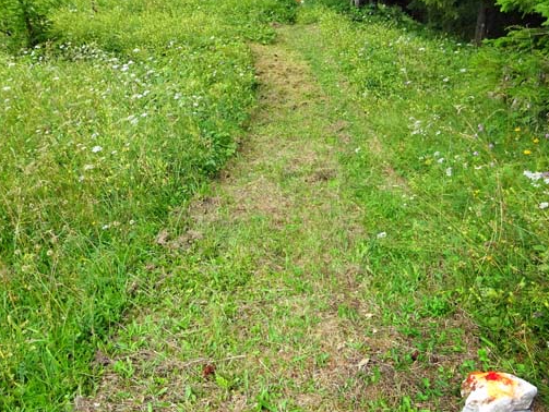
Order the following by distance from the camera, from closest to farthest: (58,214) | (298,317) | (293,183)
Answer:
(298,317), (58,214), (293,183)

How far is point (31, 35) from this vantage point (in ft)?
29.1

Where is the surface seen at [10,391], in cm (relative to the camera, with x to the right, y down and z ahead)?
(-176, 123, 295)

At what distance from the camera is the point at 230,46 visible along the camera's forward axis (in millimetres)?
9371

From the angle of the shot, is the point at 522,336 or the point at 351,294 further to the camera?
the point at 351,294

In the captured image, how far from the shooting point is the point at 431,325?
11.6 feet

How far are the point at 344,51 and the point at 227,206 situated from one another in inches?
242

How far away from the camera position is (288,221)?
15.7ft

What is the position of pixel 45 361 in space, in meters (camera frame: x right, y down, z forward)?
(-1.63, 1.10, 3.16)

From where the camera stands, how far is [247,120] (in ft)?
22.6

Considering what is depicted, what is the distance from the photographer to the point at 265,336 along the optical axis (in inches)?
139

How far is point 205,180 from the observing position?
17.7ft

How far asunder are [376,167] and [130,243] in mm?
3142

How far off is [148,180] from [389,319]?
2.91 m

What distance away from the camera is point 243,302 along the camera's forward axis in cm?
385

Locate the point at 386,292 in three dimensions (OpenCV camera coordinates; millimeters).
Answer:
(936, 719, 3856)

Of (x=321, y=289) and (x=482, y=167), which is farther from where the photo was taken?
(x=482, y=167)

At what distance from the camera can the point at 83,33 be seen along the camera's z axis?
9709 mm

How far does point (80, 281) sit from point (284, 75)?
6.20m

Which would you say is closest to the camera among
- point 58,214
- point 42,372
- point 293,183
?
point 42,372

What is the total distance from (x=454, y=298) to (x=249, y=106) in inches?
184

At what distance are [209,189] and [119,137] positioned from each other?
4.33 feet

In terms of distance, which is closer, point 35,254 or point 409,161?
point 35,254
